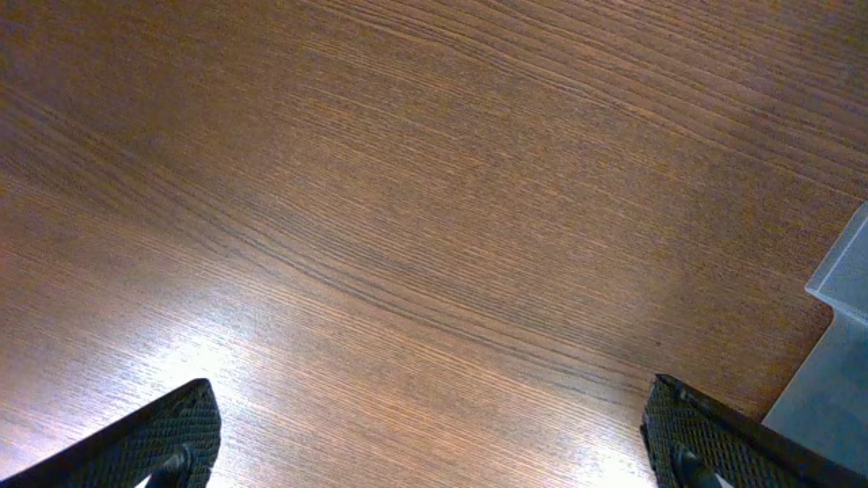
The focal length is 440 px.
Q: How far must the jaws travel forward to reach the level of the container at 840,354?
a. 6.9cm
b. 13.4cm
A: b. 13.4cm
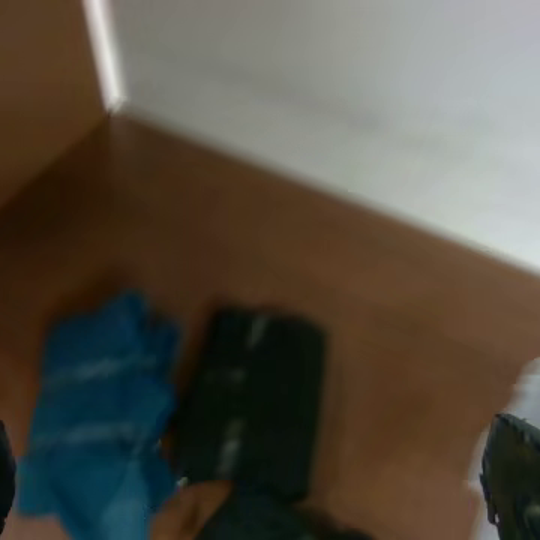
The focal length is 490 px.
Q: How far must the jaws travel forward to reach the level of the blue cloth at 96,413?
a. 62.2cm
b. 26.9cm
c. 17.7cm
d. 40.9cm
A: b. 26.9cm
